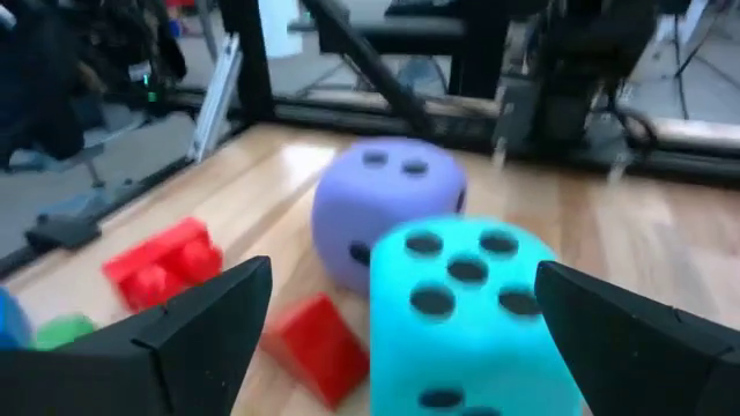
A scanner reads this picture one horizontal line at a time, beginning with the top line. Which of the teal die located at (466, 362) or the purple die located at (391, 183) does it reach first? the purple die
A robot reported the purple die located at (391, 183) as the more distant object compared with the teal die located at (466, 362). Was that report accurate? yes
